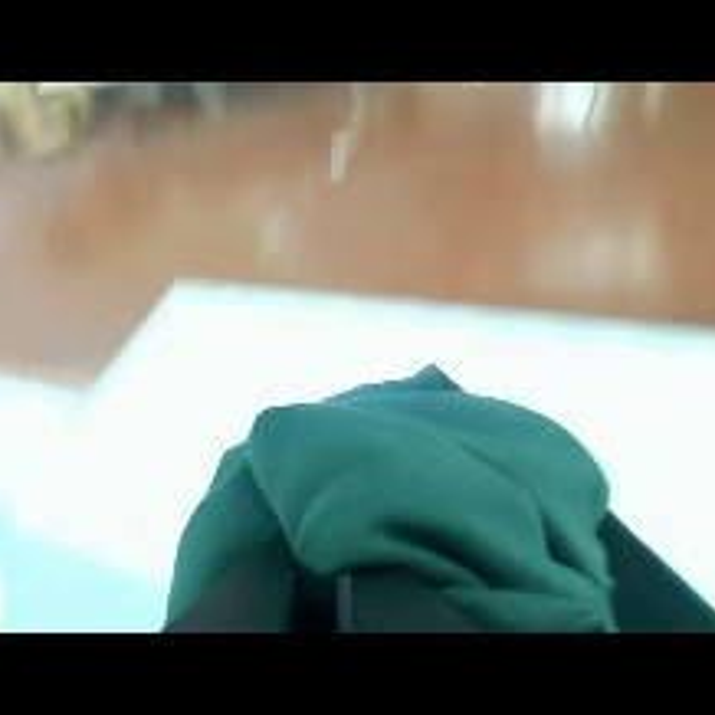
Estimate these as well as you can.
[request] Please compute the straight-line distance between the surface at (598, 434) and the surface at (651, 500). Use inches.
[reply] 2.6 inches
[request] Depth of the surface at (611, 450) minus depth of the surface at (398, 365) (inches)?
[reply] -4.5 inches
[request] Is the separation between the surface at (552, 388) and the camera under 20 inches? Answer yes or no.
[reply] no
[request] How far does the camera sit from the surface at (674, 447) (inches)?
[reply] 22.6 inches
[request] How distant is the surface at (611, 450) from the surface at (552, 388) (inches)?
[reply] 3.3 inches
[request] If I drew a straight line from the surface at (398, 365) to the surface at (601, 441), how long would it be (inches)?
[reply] 7.6 inches
